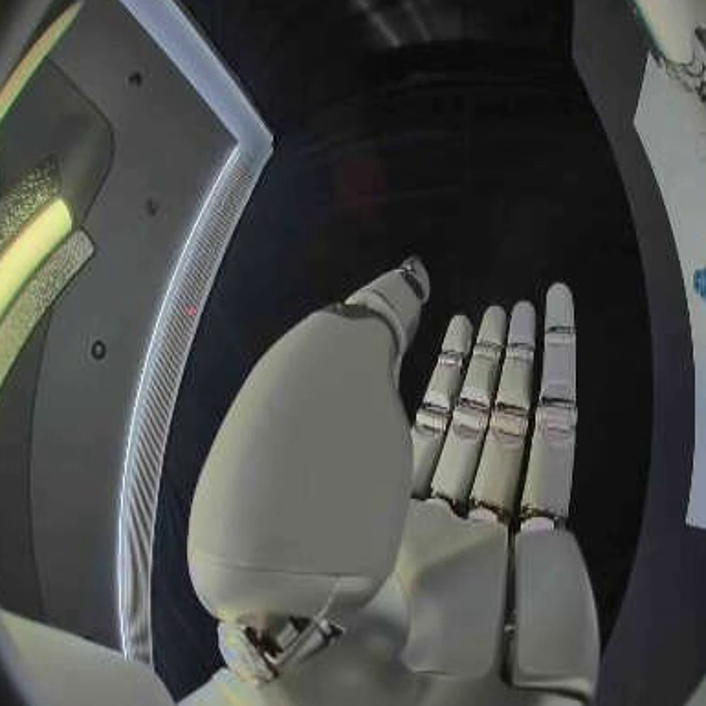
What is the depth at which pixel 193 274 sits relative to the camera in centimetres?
122.8

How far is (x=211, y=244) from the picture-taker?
1298mm

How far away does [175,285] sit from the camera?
46.33 inches

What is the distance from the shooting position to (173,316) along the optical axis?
1150 millimetres
